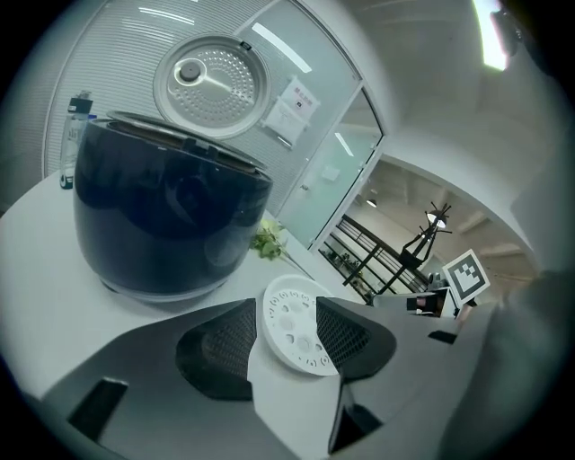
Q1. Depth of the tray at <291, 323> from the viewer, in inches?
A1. about 9.4 in

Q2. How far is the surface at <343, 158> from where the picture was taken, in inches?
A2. about 73.3 in

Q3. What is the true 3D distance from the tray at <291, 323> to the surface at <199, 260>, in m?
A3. about 0.216 m

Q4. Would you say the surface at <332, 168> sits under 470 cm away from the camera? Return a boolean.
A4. true

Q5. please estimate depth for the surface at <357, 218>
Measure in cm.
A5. about 457.9 cm

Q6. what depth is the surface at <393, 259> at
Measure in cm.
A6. about 150.9 cm

